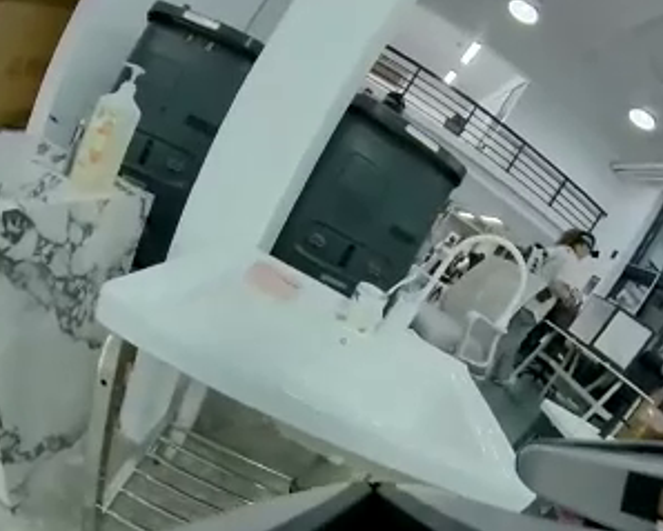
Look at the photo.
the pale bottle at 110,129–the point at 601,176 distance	307.0 in
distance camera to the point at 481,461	17.2 in
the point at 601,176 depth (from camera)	219.6 in
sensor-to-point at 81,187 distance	28.4 in
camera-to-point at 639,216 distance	203.2 in
